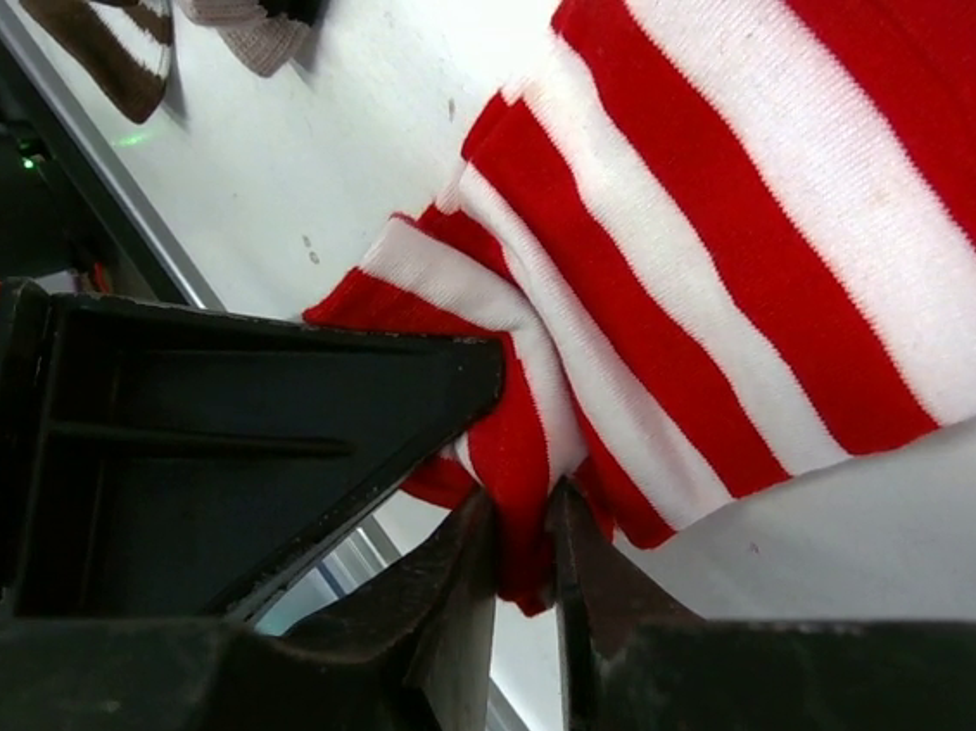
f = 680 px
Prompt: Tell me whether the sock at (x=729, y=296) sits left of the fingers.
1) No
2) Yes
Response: 1

